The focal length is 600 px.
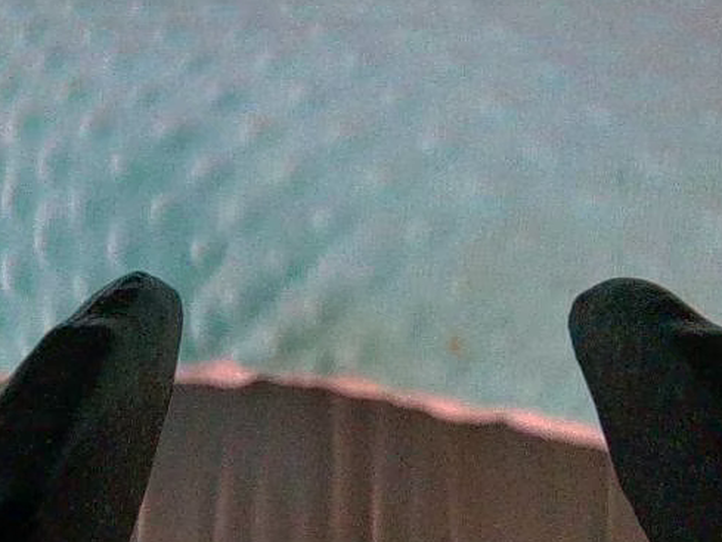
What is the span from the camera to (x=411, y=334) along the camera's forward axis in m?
0.156

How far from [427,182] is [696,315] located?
2.68 inches

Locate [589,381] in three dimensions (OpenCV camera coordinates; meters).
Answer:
(0.038, 0.018, 0.102)

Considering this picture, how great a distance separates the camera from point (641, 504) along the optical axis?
0.085 m

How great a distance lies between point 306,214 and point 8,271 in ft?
0.273

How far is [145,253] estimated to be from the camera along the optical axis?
0.152 metres

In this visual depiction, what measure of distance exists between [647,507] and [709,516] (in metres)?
0.014

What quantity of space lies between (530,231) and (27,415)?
109 mm

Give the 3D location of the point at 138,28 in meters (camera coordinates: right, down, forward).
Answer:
(-0.062, -0.067, 0.163)

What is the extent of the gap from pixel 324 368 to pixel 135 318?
0.302ft

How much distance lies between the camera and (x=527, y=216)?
138 mm

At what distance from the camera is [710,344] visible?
0.255 feet

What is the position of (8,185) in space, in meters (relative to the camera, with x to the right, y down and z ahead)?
(-0.094, -0.023, 0.154)

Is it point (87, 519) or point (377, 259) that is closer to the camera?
point (87, 519)

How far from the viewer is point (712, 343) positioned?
7.8cm

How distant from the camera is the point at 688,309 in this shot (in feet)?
0.295

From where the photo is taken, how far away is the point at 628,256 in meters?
0.137

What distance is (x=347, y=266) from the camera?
0.490 ft

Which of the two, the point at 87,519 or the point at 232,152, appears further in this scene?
the point at 232,152

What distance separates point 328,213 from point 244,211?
0.021 m
